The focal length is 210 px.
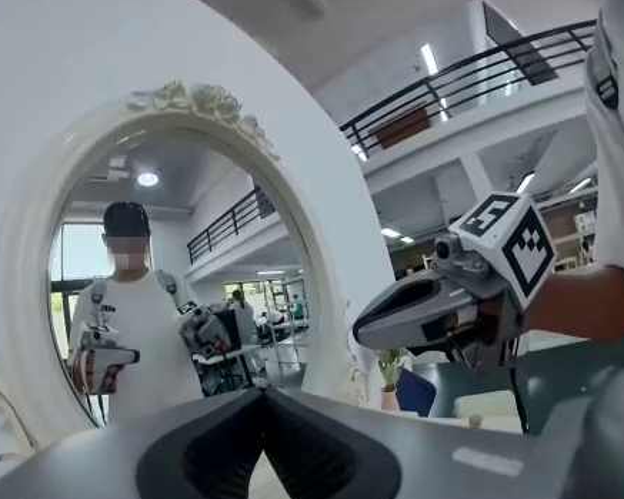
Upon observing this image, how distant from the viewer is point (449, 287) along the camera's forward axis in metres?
0.192

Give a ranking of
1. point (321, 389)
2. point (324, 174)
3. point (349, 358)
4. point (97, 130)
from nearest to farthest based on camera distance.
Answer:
point (97, 130) < point (321, 389) < point (349, 358) < point (324, 174)

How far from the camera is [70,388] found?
0.092 metres

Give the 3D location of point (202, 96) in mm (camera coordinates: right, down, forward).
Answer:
(-171, -275, 310)

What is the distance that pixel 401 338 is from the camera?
18.0cm

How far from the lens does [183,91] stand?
27.9 cm

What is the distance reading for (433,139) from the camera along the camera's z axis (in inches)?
97.91

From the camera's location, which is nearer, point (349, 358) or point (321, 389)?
point (321, 389)

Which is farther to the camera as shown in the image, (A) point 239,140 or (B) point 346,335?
(B) point 346,335

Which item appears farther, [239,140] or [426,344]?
[239,140]

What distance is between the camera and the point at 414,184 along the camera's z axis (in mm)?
3066

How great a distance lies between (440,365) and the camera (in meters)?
2.476

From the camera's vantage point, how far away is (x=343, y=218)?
70.7cm

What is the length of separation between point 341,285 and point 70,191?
0.527 m

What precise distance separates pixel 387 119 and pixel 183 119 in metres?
3.548

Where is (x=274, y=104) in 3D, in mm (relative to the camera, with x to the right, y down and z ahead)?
(-86, -416, 568)

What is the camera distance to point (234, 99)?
0.365 metres

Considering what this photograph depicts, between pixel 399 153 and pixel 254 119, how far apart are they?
9.319 feet

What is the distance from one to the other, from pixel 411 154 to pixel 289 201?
2.832 metres

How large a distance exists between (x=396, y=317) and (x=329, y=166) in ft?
2.245

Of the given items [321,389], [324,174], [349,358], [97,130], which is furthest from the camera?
[324,174]

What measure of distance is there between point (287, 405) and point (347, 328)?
0.432m

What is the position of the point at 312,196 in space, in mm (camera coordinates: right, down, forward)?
(2, -134, 548)
